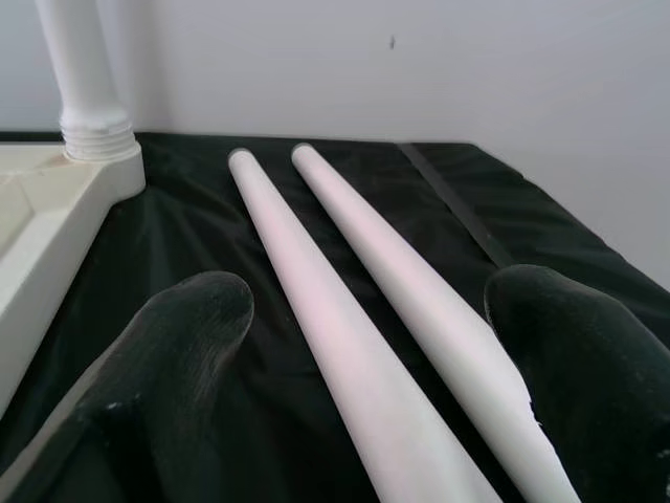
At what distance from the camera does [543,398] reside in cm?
7.5

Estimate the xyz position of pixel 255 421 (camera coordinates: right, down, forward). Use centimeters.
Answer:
(-2.9, 6.4, 15.2)

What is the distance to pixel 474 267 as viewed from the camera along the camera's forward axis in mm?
252

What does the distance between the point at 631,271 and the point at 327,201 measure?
0.201m

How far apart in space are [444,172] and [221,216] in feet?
0.689

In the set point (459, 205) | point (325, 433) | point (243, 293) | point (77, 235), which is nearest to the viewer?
point (243, 293)

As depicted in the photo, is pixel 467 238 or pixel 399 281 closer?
pixel 399 281

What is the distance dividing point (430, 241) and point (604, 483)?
0.216 meters

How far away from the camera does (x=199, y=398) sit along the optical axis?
0.234 ft

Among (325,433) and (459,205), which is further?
(459,205)

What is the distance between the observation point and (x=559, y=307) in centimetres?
7.6

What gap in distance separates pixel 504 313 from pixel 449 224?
21.8cm

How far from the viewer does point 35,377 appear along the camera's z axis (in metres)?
0.168

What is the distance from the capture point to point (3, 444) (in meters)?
0.144

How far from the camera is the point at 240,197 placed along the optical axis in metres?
0.309

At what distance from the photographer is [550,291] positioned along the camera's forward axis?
0.080m

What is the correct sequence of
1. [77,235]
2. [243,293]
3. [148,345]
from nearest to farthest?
[148,345] < [243,293] < [77,235]

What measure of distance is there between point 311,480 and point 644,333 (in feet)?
0.360

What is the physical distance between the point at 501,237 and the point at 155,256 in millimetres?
223

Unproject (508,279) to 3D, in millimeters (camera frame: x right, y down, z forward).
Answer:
(38, 7, 92)

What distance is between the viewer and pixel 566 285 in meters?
0.081

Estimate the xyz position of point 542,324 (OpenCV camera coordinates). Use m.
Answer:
(0.038, 0.014, 0.077)

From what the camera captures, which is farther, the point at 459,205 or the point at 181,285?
the point at 459,205
